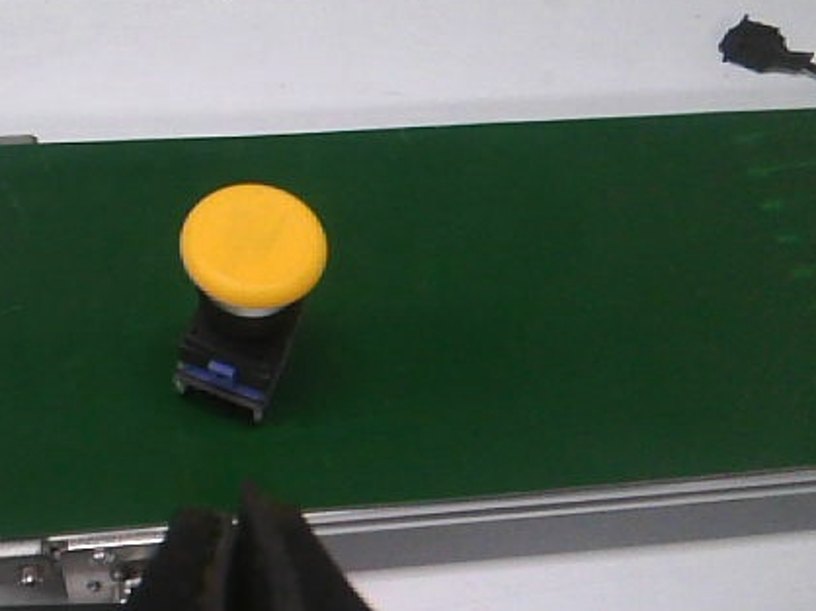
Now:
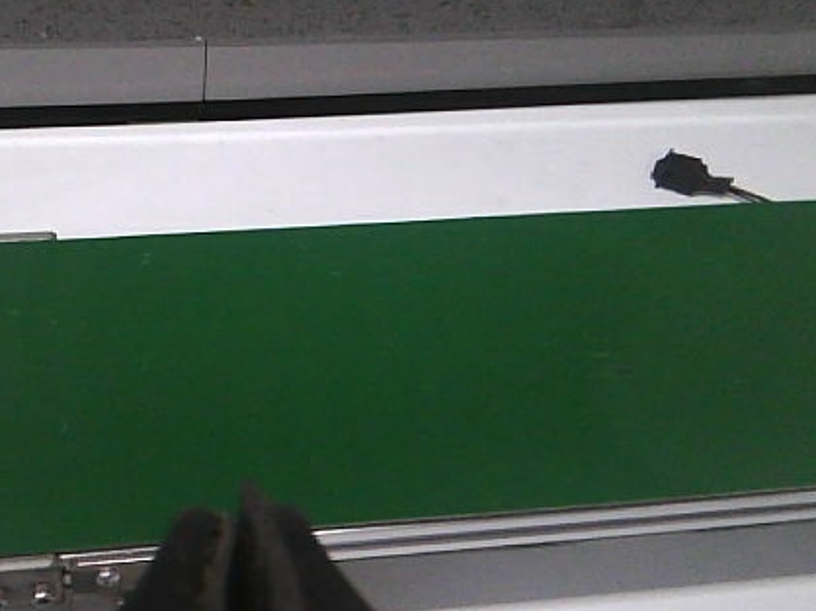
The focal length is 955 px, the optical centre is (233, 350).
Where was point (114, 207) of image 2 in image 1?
[104, 79]
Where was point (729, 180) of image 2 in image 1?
[808, 56]
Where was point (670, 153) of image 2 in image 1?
[744, 20]
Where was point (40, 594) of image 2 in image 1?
[27, 578]
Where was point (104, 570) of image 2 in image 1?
[97, 552]
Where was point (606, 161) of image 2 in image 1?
[667, 25]
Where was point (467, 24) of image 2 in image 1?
out of view
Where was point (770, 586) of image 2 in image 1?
[808, 539]
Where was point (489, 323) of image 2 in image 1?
[532, 255]
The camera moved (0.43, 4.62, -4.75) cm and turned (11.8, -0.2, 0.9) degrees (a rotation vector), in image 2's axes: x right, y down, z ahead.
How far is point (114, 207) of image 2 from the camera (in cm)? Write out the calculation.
In image 1: (104, 79)
Lens distortion: small
Corrected for the turn = (104, 79) rotated by (-11.8, 0.2, -0.9) degrees = (109, 285)
Parallax in y = 285 - 207 = 78 px
Pixels from centre = 285 - 350 = -65 px
Depth = (focal length * move down - pixels from centre * move ahead) / parallax = (955 * 4.62 - (-65) * (-4.75)) / 78 = (4412.1 - 308.75) / 78 = 4103.35 / 78 = 52.6 cm
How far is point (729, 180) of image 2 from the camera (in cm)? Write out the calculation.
In image 1: (808, 56)
Lens distortion: small
Corrected for the turn = (808, 56) rotated by (-11.8, 0.2, -0.9) degrees = (786, 252)
Parallax in y = 252 - 180 = 72 px
Pixels from centre = 252 - 350 = -98 px
Depth = (focal length * move down - pixels from centre * move ahead) / parallax = (955 * 4.62 - (-98) * (-4.75)) / 72 = (4412.1 - 465.5) / 72 = 3946.6 / 72 = 54.8 cm
